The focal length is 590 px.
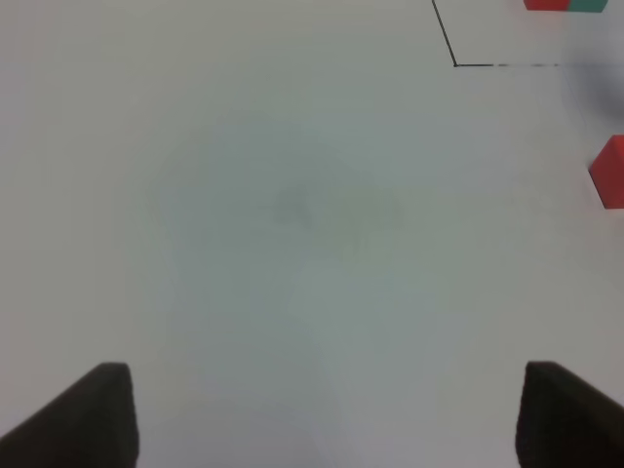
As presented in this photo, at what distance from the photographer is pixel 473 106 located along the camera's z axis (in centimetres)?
49.5

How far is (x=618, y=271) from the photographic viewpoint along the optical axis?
413mm

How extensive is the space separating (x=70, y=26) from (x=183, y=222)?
23.5 cm

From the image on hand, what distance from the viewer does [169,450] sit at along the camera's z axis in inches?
12.97

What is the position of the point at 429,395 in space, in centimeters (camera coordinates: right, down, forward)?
(7.1, 9.8, 35.6)

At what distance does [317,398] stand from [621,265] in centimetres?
23.4

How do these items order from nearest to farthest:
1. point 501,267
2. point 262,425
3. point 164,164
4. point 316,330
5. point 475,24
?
point 262,425 → point 316,330 → point 501,267 → point 164,164 → point 475,24

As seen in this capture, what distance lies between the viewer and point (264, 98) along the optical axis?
487mm

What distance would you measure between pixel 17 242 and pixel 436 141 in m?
0.313

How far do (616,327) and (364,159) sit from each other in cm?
20.8

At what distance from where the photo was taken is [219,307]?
0.380 meters

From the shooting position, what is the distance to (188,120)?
468mm

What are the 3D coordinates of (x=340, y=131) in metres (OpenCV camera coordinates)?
(0.024, -0.079, 0.472)

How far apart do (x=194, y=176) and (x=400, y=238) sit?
0.514 feet

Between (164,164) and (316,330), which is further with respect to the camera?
(164,164)

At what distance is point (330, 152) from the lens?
45.8cm

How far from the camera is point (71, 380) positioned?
0.348 m

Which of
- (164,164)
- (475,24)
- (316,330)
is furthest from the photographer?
(475,24)

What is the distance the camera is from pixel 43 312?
0.371 m

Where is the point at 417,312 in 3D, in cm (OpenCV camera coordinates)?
(7.0, 5.3, 38.6)

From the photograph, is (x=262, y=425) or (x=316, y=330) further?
(x=316, y=330)

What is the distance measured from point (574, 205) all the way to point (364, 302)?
7.17 inches

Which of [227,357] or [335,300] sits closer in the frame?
[227,357]
